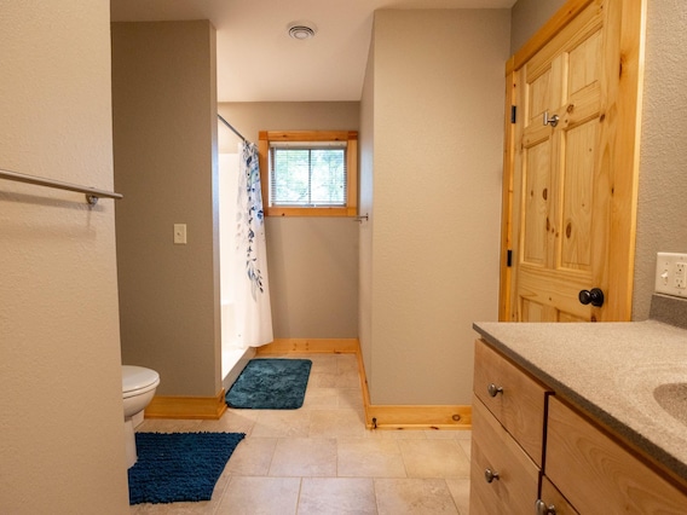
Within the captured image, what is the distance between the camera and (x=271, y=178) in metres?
3.43

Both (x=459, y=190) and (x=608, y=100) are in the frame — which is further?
(x=459, y=190)

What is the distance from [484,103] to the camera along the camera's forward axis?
6.69ft

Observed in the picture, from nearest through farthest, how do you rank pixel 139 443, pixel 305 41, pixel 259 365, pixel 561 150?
pixel 561 150
pixel 139 443
pixel 305 41
pixel 259 365

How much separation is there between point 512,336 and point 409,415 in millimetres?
1404

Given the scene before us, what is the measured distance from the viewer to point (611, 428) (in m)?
0.55

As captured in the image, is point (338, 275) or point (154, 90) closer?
point (154, 90)

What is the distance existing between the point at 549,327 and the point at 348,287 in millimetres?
2467

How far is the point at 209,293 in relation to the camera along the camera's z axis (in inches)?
85.0

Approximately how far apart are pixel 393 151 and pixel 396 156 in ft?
0.10

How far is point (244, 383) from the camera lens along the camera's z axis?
8.90 ft

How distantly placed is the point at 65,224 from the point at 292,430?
1703 millimetres

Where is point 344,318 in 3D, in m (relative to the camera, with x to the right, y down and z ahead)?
(0.00, 0.59, 3.47)

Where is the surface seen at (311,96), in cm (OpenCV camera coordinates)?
(-30, -147, 323)

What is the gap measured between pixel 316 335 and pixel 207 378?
1.41 m

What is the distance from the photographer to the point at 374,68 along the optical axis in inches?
79.6

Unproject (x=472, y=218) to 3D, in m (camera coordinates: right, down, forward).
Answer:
(0.74, -0.23, 2.08)

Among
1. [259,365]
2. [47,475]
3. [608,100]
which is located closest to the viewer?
[47,475]

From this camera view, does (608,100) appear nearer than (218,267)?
Yes

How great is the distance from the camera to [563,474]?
67cm

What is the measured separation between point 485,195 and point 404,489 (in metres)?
1.57

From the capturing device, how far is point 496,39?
2026 mm

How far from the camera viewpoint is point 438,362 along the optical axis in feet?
7.01
